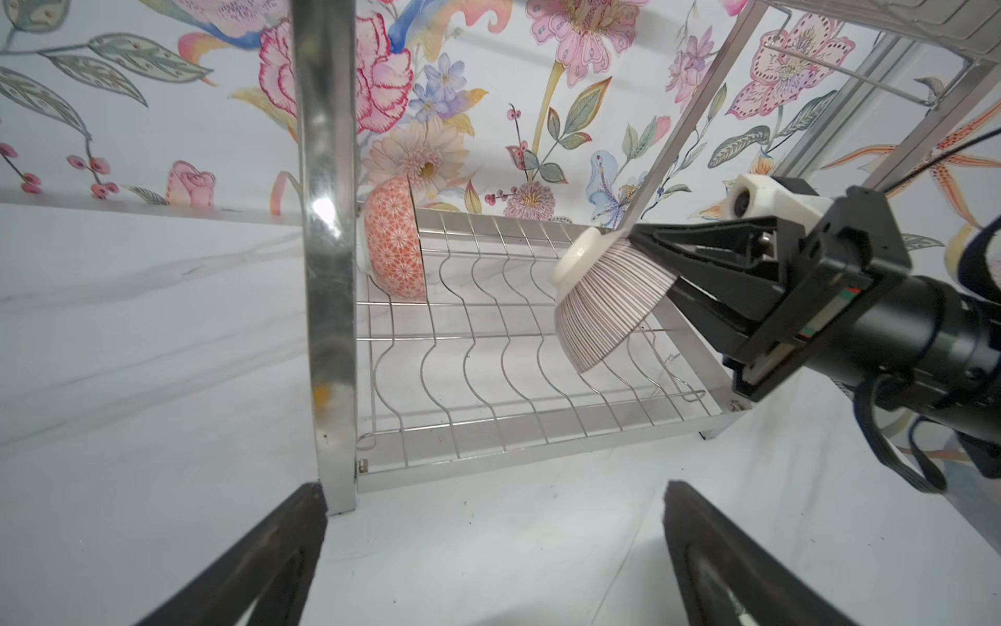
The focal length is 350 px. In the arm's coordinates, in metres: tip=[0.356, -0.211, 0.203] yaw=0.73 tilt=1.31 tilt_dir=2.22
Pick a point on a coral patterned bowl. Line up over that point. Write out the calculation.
Coral patterned bowl: pixel (391, 223)
Going straight down, the gripper lands at: (410, 625)
Error right in the picture ≈ -0.070 m
Error up in the picture ≈ 0.221 m
Picture right, in the arm's axes = (cos(yaw), sin(yaw)) = (cos(0.73), sin(0.73)) = (0.745, 0.667)
Picture up, in the arm's axes = (-sin(yaw), cos(yaw)) = (-0.667, 0.745)
Move = error right × picture right + error up × picture up = -0.070 × (0.745, 0.667) + 0.221 × (-0.667, 0.745) = (-0.200, 0.118) m
New position = tip + move = (0.356, -0.211) + (-0.200, 0.118) = (0.156, -0.093) m
Length of the move = √((-0.200)² + 0.118²) = 0.232 m
Lined up before the move (within 0.02 m)? 0.232 ≥ 0.02, so no
